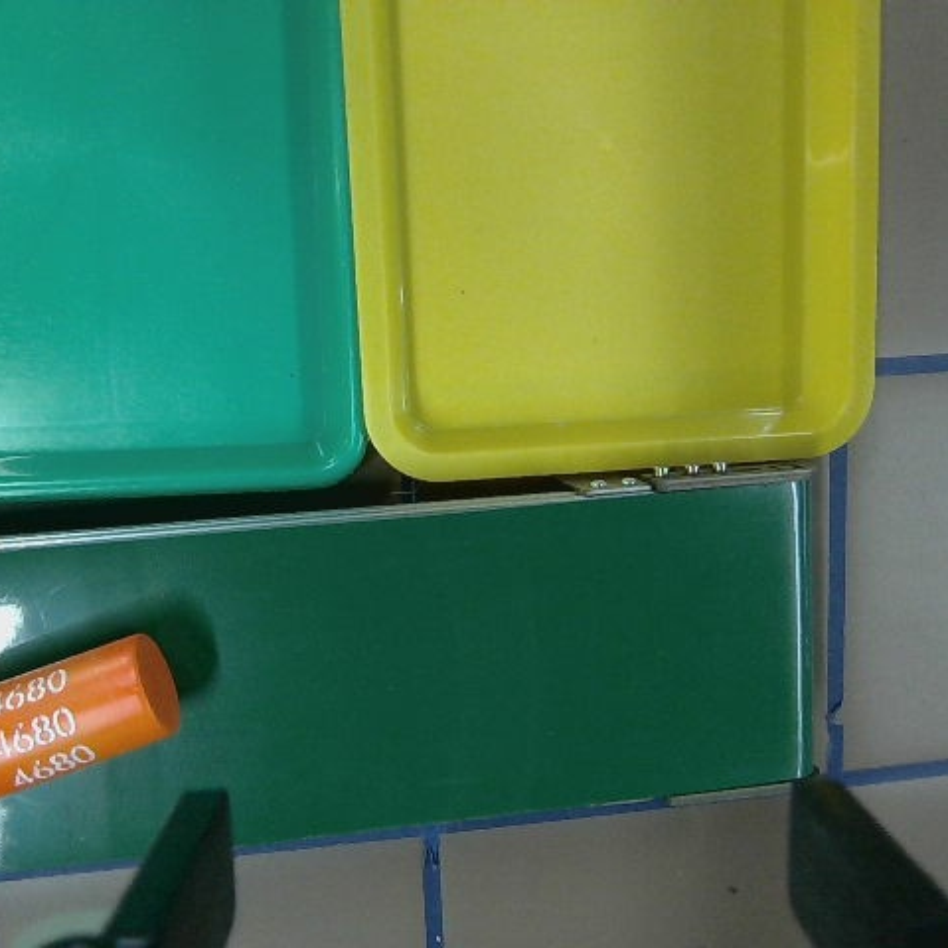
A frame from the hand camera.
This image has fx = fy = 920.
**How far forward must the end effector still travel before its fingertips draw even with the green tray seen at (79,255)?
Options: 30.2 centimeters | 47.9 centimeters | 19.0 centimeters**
30.2 centimeters

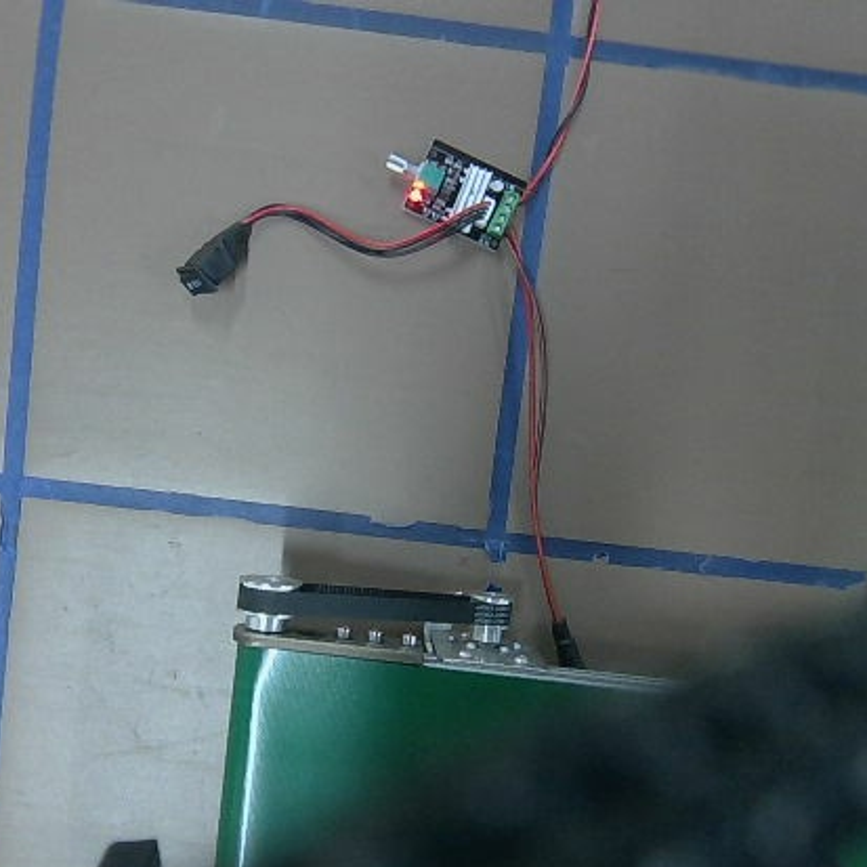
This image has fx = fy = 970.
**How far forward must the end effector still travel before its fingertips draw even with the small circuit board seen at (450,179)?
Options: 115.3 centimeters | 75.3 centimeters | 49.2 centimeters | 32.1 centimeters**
32.1 centimeters

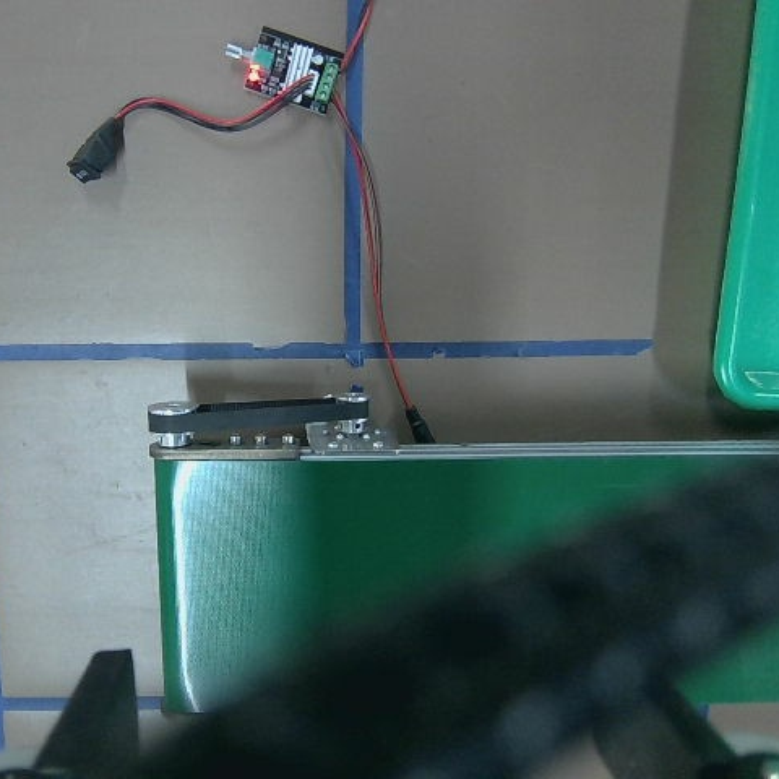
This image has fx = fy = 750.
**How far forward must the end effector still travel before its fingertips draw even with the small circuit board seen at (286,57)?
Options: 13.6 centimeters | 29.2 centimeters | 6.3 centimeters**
29.2 centimeters

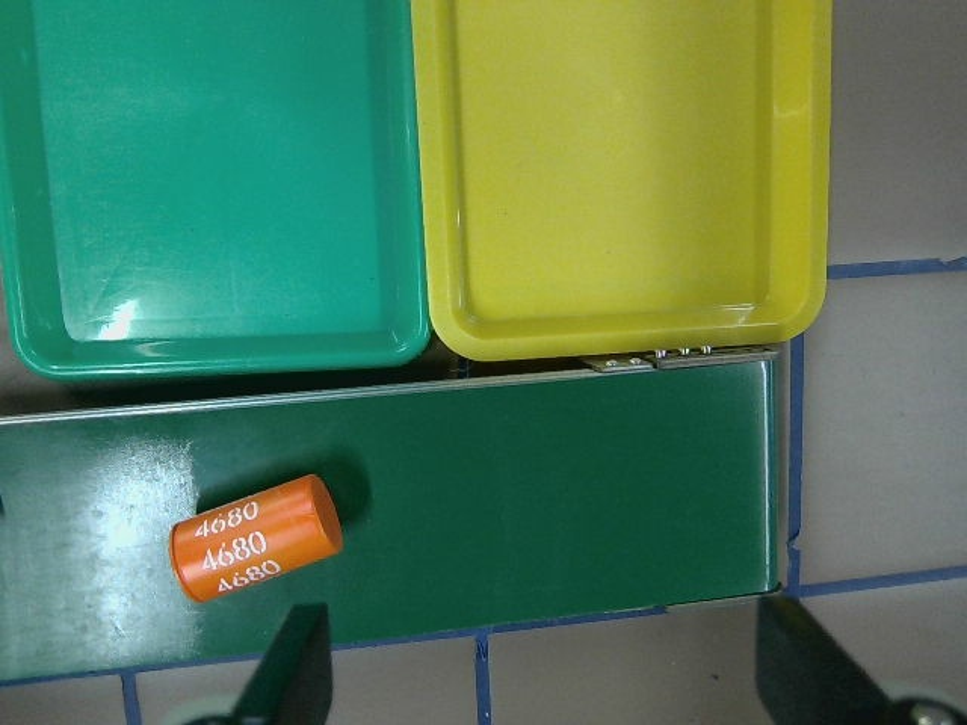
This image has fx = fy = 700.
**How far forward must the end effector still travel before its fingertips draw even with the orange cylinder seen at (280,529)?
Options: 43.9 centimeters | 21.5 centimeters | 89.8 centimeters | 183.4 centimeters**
21.5 centimeters

